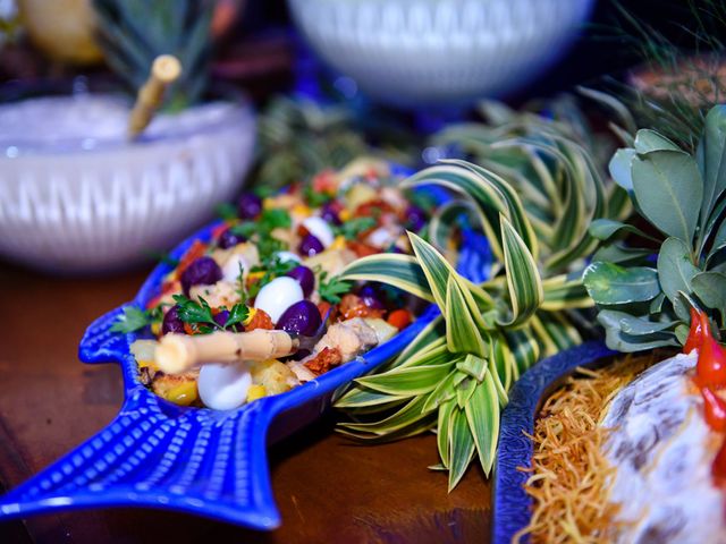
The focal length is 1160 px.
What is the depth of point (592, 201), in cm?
77.4
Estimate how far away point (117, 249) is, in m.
0.91
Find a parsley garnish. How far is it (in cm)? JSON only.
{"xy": [207, 315], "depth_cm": 66.0}
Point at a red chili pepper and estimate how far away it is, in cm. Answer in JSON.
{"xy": [697, 330], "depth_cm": 61.7}
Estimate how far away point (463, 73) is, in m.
0.96
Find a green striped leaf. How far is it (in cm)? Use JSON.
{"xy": [520, 277], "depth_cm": 68.0}
